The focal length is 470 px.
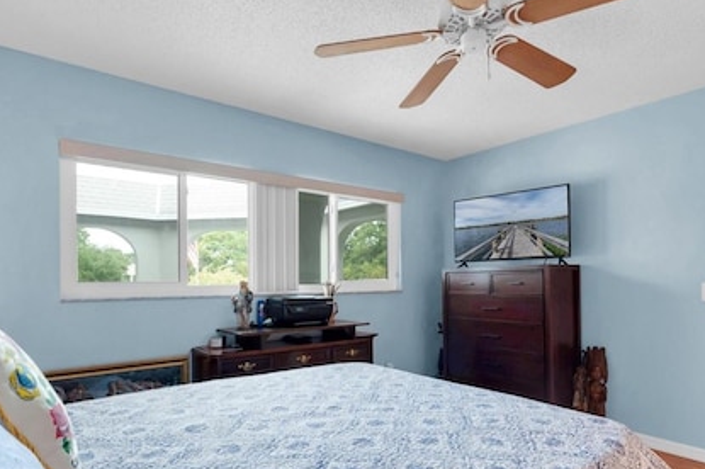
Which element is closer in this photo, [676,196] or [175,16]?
[175,16]

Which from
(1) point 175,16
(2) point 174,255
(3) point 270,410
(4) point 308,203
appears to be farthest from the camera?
(4) point 308,203

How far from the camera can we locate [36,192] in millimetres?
2591

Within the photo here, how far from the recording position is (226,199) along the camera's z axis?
3.46 meters

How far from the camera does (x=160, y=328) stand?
2.94 m

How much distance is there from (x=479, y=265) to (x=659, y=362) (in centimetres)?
161

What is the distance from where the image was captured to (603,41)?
2.56 meters

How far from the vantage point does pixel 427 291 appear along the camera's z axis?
4.61m

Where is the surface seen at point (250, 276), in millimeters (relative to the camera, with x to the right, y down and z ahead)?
(-773, 328, 3472)

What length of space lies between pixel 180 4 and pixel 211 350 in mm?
1949

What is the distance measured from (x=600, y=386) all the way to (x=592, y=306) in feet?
2.05

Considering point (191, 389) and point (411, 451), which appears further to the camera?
point (191, 389)

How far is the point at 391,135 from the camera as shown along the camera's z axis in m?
4.07

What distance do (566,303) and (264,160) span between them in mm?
2554

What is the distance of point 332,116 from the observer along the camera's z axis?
11.9ft

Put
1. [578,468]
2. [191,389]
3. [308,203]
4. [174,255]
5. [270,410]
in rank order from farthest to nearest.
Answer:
1. [308,203]
2. [174,255]
3. [191,389]
4. [270,410]
5. [578,468]

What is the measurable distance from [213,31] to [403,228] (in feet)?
8.47

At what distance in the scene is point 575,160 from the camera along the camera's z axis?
12.7ft

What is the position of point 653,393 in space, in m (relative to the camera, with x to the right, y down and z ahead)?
(2.14, 1.15, 3.28)

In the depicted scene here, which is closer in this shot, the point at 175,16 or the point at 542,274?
the point at 175,16

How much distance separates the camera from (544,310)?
3465mm

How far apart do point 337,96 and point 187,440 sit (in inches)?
97.3

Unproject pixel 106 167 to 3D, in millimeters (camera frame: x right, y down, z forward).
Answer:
(-1562, -410, 2954)
